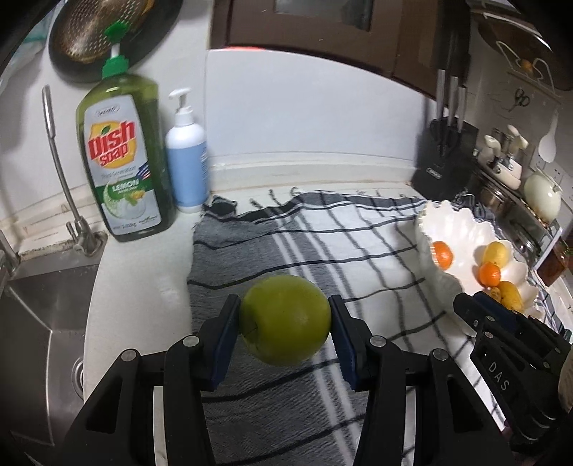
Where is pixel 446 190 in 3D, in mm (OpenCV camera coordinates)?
(410, -135, 433)

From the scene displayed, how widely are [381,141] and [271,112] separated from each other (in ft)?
0.87

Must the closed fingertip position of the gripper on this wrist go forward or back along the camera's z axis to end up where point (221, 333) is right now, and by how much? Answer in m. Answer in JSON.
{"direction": "back", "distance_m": 0.051}

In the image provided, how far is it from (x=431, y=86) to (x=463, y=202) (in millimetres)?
350

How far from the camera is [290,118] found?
339 mm

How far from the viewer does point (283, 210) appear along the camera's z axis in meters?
0.34

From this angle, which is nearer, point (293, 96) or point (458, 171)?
point (293, 96)

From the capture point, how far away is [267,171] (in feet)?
1.26

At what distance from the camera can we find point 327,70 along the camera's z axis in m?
0.29

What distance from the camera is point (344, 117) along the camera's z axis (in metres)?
0.36

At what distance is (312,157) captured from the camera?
40.5 cm

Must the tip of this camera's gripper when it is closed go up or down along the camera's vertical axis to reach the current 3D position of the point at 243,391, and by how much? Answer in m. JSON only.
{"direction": "down", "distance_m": 0.091}

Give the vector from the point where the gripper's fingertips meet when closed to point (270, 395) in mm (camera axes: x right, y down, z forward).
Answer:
(-11, 94, 25)

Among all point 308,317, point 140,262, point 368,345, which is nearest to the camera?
point 368,345

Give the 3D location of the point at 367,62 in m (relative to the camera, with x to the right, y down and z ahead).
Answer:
(0.167, -0.362, 0.306)

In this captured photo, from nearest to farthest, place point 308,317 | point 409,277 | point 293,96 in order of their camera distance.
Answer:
point 308,317, point 409,277, point 293,96

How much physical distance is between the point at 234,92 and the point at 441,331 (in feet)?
1.46

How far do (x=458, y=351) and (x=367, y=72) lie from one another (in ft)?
1.57

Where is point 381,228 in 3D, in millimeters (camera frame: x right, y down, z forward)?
(164, -25, 344)

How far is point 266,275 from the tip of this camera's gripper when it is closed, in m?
0.12

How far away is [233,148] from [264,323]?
1.092 feet

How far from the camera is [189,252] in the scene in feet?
0.88

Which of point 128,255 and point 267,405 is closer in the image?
point 267,405

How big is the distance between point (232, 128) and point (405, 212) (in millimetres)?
364

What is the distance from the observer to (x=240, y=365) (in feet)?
0.56

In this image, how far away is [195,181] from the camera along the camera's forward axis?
0.952 feet

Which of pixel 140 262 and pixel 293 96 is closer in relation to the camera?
pixel 140 262
